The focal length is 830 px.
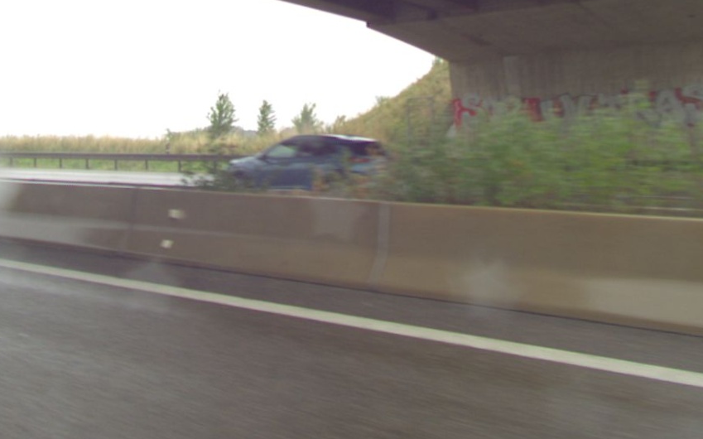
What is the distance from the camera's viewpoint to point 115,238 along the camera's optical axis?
9784mm

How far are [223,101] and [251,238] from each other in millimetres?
49779

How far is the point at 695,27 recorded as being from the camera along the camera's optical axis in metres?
26.1

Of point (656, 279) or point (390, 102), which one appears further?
point (390, 102)

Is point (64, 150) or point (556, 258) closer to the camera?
point (556, 258)

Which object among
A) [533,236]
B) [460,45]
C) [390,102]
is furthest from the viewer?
[390,102]

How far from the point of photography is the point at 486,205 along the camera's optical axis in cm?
804

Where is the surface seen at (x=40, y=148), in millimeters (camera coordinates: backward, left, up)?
(-43834, 17174, 3713)

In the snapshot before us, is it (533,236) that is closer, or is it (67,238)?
(533,236)

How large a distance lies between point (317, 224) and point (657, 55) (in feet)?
75.9

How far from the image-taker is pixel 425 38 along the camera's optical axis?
28.5 metres

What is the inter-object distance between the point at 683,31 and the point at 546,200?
20.8 metres

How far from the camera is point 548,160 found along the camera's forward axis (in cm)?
801

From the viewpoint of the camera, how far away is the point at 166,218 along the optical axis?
9.45m

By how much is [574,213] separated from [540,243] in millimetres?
355

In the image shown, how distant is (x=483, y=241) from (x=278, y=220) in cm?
222

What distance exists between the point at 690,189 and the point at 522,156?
53.9 inches

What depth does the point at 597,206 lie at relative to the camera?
314 inches

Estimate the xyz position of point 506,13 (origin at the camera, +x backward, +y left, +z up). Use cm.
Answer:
(-2514, -455, 599)

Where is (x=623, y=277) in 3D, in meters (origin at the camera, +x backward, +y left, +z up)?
(-6.84, -2.05, -0.41)

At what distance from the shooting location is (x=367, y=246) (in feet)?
26.5

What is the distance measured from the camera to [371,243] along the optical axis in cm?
804

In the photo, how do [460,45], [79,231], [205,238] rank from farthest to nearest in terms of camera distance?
1. [460,45]
2. [79,231]
3. [205,238]
